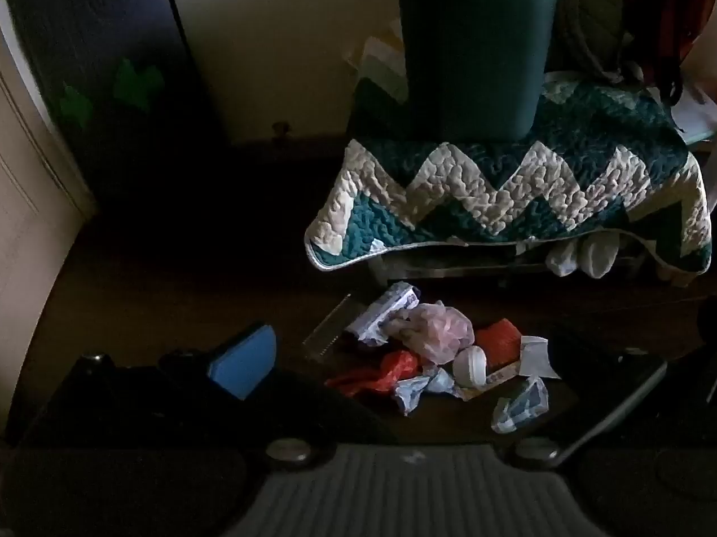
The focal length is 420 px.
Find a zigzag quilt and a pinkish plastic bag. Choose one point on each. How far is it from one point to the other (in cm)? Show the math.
Zigzag quilt: pixel (508, 199), depth ≈ 65.9 cm
Pinkish plastic bag: pixel (440, 328), depth ≈ 76.2 cm
Difference in the image plane ≈ 25.4 cm
Depth difference = 76.2 - 65.9 = 10.3 cm
Total distance = √(difference in the image plane² + depth difference²) = √(25.4² + 10.3²) = 27.4 cm
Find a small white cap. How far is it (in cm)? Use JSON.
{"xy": [470, 365], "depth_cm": 75.7}
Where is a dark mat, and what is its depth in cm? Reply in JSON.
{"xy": [108, 63], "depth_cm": 83.6}
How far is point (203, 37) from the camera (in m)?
0.952
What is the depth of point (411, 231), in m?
0.722
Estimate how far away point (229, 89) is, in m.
1.083
